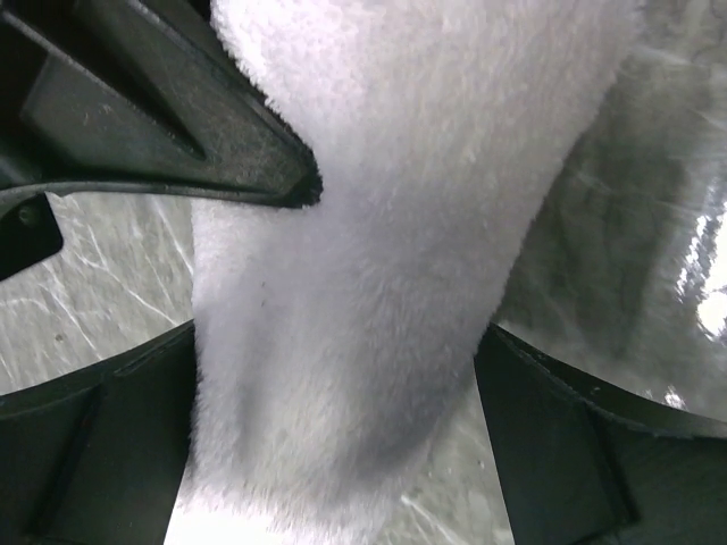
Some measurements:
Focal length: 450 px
Question: Could you check if the spot at pixel (225, 503) is closer to the camera than 20 centimeters? Answer yes or no.
Answer: yes

Question: Say which is nearer to the lens: the spot at pixel (702, 67) or the spot at pixel (68, 516). Use a full sentence.
Answer: Of the spot at pixel (702, 67) and the spot at pixel (68, 516), the lower depth value goes to the spot at pixel (68, 516).

Question: Estimate the distance between the camera and the spot at pixel (444, 472). Use centimetres. Use a full sentence.
Answer: The estimated depth of the spot at pixel (444, 472) from the camera is 19.4 centimeters.

